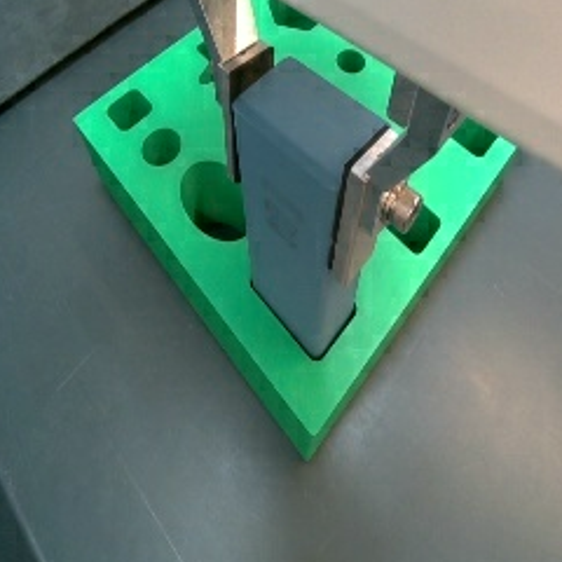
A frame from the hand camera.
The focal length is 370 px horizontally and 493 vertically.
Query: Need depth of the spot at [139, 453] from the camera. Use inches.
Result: 9 inches
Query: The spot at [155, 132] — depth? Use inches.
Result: 10 inches
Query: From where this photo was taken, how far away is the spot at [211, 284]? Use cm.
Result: 20 centimetres
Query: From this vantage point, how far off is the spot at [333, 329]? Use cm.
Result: 18 centimetres
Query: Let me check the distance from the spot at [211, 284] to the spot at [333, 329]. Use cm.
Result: 7 centimetres
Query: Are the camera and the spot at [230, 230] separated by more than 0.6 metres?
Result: no
